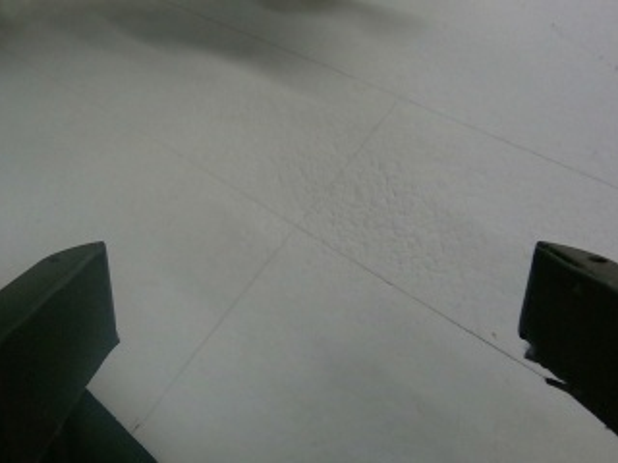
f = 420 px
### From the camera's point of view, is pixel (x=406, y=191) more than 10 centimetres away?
yes

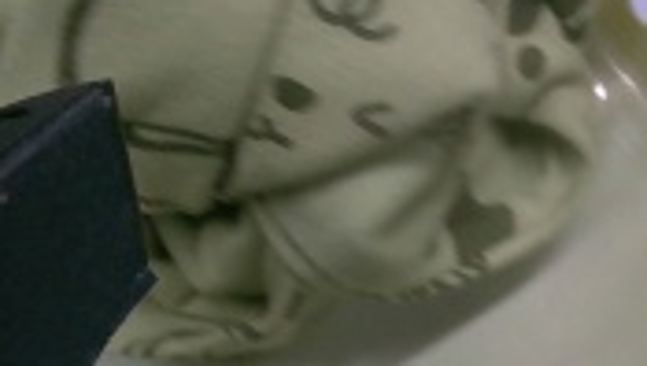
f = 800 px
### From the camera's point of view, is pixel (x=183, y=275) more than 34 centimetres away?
no

